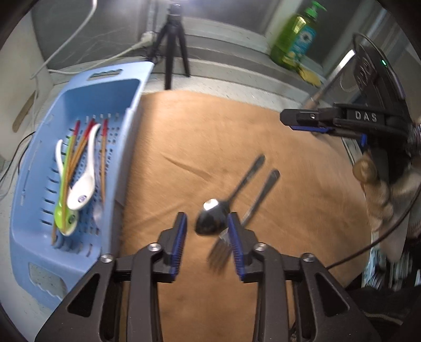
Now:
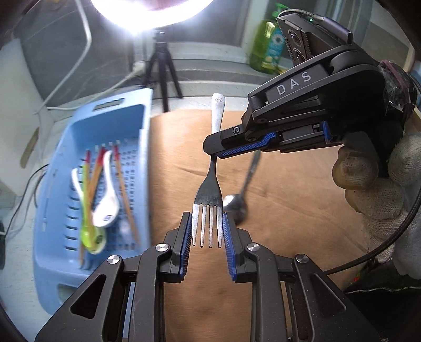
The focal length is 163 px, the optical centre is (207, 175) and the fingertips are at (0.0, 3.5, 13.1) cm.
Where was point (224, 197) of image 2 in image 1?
[207, 200]
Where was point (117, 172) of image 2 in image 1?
[100, 149]
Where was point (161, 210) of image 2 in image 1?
[136, 201]
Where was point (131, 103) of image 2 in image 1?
[127, 77]
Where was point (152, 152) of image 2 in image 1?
[140, 134]
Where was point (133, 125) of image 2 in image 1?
[125, 100]
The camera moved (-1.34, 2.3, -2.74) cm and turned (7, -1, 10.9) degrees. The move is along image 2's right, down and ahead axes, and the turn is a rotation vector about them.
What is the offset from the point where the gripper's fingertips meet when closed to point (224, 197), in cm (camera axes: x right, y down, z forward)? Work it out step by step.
Match in image 1: (207, 200)
Lens distortion: small
Corrected for the turn = (207, 200) rotated by (-7, 1, -10.9) degrees = (217, 220)
Disparity in y = 220 - 197 = 23 px
Pixels from centre = 220 - 175 = 45 px
Depth = (focal length · move down - pixels from centre · move ahead) / disparity = (163 · 2.3 - 45 · (-2.74)) / 23 = (374.9 - (-123.3)) / 23 = 498.2 / 23 = 21.7 cm
Right of the camera = (x - centre x) · depth / focal length = (224 - 207) · 21.7 / 163 = 2.3 cm
Down from the camera = (y - centre y) · depth / focal length = (197 - 175) · 21.7 / 163 = 2.9 cm
From the fingertips = (right, down, depth) - fingertips = (2.3, 2.9, 21.7) - (0.0, 3.5, 13.1) = (2.3, -0.6, 8.6) cm
Is that point where the fingertips would close? no
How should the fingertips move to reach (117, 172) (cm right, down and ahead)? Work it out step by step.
Match in image 1: (100, 149)
Lens distortion: large, but it mostly cancels out here
Corrected for the turn = (100, 149) rotated by (-7, 1, -10.9) degrees = (103, 189)
Disparity in y = 189 - 172 = 17 px
Pixels from centre = 189 - 175 = 14 px
Depth = (focal length · move down - pixels from centre · move ahead) / disparity = (163 · 2.3 - 14 · (-2.74)) / 17 = (374.9 - (-38.36)) / 17 = 413.26 / 17 = 24.3 cm
Right of the camera ≈ -15.2 cm
Down from the camera ≈ -0.4 cm
From the fingertips = (right, down, depth) - fingertips = (-15.2, -0.4, 24.3) - (0.0, 3.5, 13.1) = (-15.2, -3.9, 11.2) cm
Is that point where the fingertips would close? no
